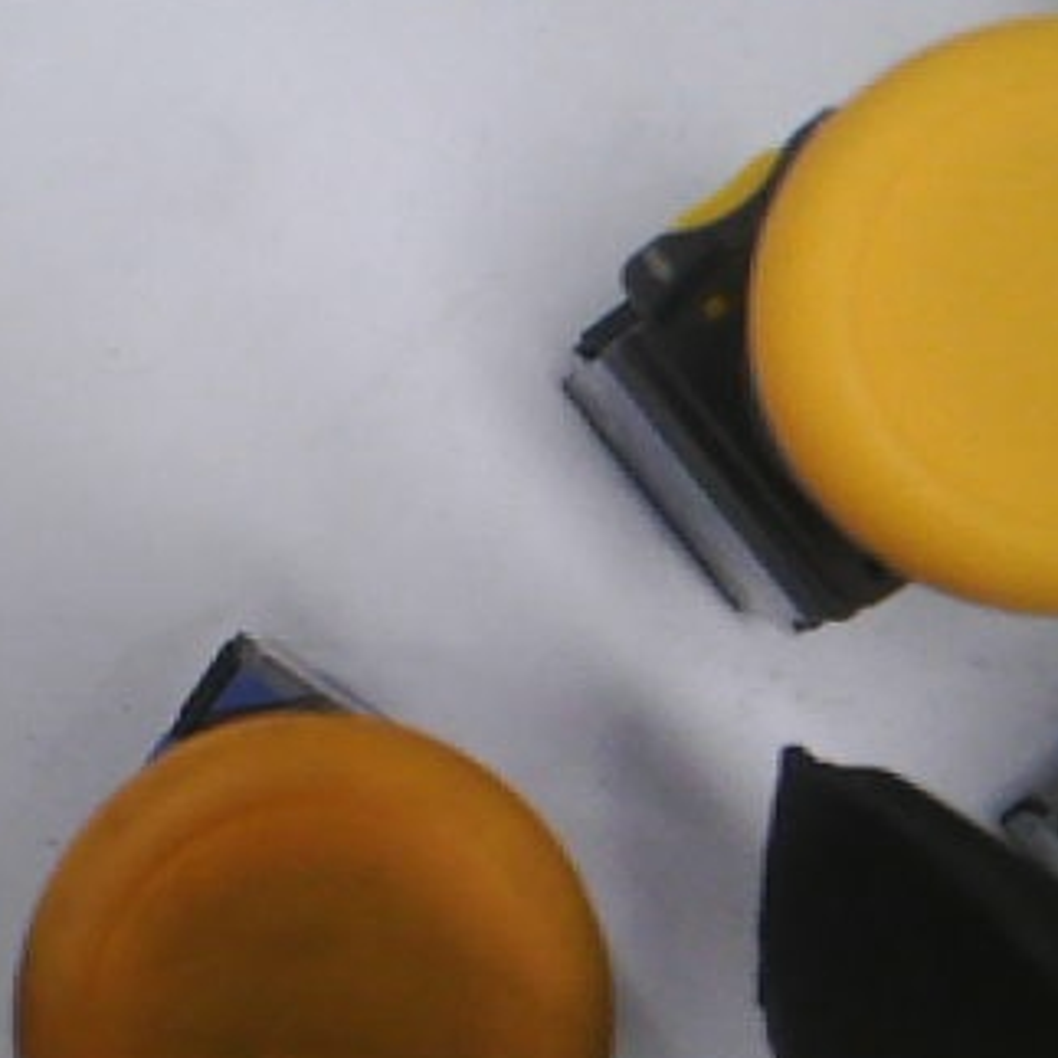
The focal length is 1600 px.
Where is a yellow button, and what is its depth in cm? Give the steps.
Position in the image: (1053, 286)
Edge pixels: (1048, 21), (1048, 610)
Apparent size = 610 - 21 = 589 px
Real size ≈ 3.8 cm
Depth = focal length × real size / apparent size = 1600 × 3.8 / 589 = 10.3 cm
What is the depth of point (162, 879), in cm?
10.1
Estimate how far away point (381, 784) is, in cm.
10.2
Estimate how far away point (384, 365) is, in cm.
17.8
